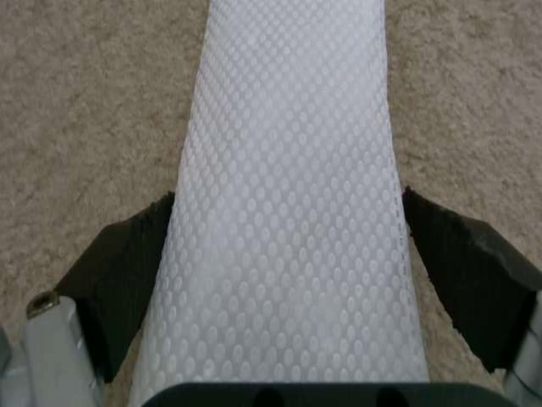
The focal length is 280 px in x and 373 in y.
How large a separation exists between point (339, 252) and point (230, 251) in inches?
1.63

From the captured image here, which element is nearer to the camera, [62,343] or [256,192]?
[62,343]

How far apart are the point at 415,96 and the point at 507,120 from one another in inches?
2.10

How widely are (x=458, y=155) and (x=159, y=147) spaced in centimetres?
15.0

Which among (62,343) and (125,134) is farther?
(125,134)

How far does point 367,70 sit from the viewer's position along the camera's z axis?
0.14 metres

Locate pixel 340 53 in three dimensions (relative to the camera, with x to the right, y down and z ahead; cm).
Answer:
(3.4, -5.6, 13.6)

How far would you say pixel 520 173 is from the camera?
0.14 metres

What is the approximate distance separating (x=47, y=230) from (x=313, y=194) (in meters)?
0.11

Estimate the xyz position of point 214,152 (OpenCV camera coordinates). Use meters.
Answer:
(-0.025, -0.017, 0.117)

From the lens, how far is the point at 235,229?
10.3cm

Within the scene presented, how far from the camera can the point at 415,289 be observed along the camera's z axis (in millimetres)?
126

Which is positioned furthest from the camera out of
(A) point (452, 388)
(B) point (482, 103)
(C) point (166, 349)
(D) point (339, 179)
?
(B) point (482, 103)

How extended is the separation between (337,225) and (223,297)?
0.159ft

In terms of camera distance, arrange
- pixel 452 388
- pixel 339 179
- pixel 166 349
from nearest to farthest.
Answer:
pixel 452 388, pixel 166 349, pixel 339 179

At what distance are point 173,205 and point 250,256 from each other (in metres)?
0.04

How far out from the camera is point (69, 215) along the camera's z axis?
11.6cm

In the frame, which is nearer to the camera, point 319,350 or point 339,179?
point 319,350

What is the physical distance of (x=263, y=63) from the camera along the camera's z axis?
0.13 metres

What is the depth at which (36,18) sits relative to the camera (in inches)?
5.18

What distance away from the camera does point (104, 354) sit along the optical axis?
2.91 inches

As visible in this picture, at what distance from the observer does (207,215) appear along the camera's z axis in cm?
10.7

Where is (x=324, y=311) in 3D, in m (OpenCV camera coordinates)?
(0.019, 0.029, 0.099)
